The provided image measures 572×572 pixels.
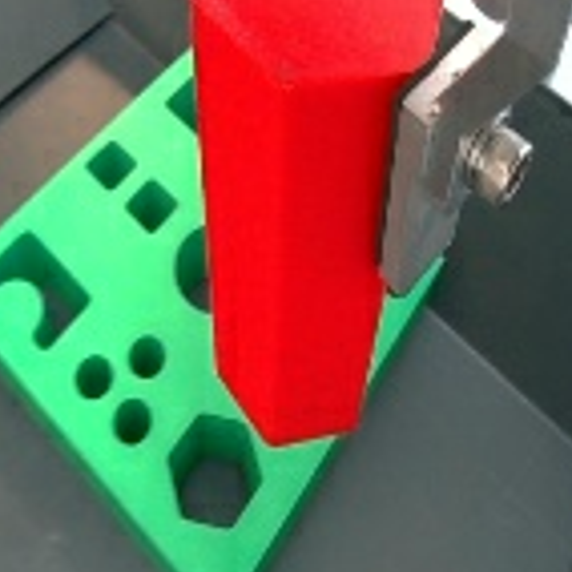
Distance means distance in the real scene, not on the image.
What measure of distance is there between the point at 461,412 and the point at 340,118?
1.150 ft

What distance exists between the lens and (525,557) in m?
0.40

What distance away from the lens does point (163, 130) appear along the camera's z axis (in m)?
0.45

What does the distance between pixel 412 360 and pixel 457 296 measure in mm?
47

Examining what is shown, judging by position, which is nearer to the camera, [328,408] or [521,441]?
[328,408]

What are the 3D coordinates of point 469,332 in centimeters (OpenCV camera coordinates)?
(13.4, 2.5, 45.7)

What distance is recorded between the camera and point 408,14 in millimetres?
122

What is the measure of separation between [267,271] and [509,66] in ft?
0.21

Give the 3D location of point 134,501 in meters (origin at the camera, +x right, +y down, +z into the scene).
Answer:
(-0.082, 0.088, 0.341)

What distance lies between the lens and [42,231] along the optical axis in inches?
15.97

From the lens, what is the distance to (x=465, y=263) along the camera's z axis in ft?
1.44

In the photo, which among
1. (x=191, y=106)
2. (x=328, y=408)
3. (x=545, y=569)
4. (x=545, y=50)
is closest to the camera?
(x=545, y=50)

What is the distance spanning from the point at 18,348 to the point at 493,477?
30.9cm

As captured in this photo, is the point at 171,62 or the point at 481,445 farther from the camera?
the point at 171,62

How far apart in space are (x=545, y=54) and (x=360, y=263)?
0.198 feet

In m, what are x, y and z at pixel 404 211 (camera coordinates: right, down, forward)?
(0.023, -0.011, 0.124)

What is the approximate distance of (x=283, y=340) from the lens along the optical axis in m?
0.16

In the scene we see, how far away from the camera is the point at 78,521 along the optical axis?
38.3 cm

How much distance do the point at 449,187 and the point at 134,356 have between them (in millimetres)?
301

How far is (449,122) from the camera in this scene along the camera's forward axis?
109 millimetres

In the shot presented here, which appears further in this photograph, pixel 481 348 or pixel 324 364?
pixel 481 348

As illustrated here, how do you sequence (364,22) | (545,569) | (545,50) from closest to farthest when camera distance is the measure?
(545,50) → (364,22) → (545,569)

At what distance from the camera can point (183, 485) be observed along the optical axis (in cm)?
39.4
